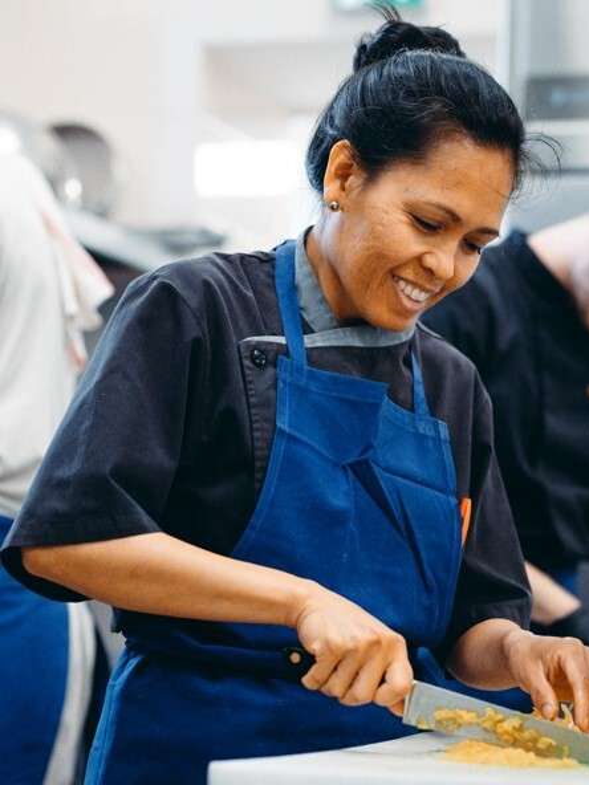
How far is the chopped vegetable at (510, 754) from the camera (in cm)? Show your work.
Endpoints: (444, 751), (578, 764)
Actual span ≈ 11.3 cm
Span in pixels = √((578 - 444)² + (764 - 751)²) = 135 px
Focal length ≈ 1530 px
Distance = focal length · actual span / span in pixels = 1530 · 11.3 / 135 = 128.1 cm
